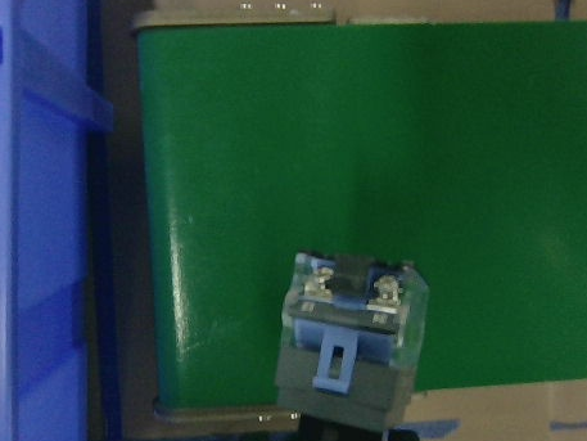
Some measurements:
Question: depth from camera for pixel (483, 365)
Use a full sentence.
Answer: Pixel (483, 365) appears at a camera distance of 0.248 m.

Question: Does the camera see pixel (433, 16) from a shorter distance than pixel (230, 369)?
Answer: no

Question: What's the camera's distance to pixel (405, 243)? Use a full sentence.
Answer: From the lens, pixel (405, 243) is about 0.245 m away.

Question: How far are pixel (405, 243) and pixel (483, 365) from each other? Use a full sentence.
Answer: The 3D distance between pixel (405, 243) and pixel (483, 365) comes to 0.061 m.

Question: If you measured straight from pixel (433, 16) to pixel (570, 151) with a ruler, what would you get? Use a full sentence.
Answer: The 3D distance between pixel (433, 16) and pixel (570, 151) comes to 0.109 m.

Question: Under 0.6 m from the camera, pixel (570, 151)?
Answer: yes

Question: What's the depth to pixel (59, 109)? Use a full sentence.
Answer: Pixel (59, 109) is at a depth of 0.219 m.

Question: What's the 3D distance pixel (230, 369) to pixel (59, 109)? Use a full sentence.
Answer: The distance separating pixel (230, 369) and pixel (59, 109) is roughly 0.119 m.

